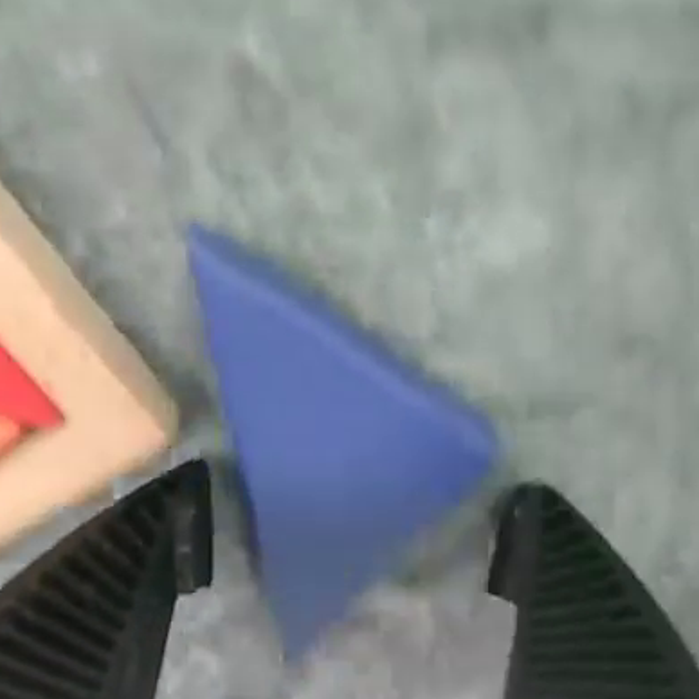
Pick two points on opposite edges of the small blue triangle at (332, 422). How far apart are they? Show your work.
Actual size ≈ 3.3 cm
Endpoints: (235, 444), (454, 396)
Size in the image = √((454 − 235)² + (444 − 396)²) = 224 px
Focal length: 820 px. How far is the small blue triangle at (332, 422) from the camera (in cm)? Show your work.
Distance = focal length × actual size / size in the image = 820 × 3.3 / 224 = 12.1 cm
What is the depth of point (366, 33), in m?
0.098
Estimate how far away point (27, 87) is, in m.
0.101
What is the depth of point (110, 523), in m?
0.109
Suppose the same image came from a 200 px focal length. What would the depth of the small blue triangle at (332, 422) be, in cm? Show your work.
Distance = focal length × actual size / size in the image = 200 × 3.3 / 224 = 2.9 cm
